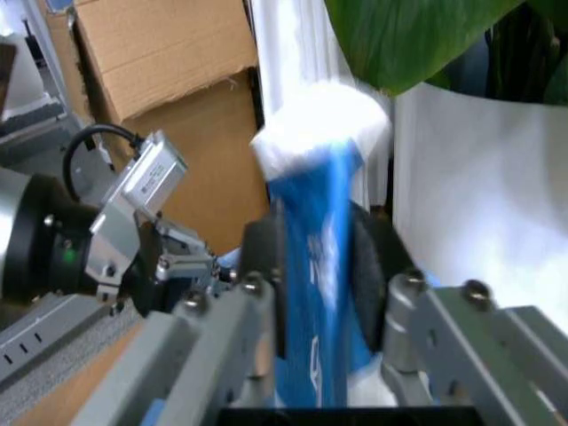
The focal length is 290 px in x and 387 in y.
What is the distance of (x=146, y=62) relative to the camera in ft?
1.87

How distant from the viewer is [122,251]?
27.0 cm

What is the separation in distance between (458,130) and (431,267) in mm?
186

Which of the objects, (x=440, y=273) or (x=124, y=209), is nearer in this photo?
(x=124, y=209)

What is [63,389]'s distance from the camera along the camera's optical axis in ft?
2.21

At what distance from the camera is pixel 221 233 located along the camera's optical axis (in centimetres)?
83.7

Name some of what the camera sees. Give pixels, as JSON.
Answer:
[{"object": "narrow blue-and-white wrapper", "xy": [315, 267]}]

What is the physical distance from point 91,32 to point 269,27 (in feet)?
1.09

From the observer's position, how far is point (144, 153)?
0.903 feet

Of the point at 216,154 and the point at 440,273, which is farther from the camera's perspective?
the point at 216,154

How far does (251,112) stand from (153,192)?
539 mm

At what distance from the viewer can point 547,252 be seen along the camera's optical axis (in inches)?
13.41

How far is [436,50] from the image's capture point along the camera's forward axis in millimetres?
181

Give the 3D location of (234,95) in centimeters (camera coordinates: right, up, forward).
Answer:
(-12.0, 23.0, 73.9)

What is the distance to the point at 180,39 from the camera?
59.7cm

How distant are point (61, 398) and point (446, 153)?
0.88m

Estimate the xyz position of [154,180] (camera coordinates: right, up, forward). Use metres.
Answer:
(-0.125, 0.025, 0.282)

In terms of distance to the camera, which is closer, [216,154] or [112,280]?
[112,280]
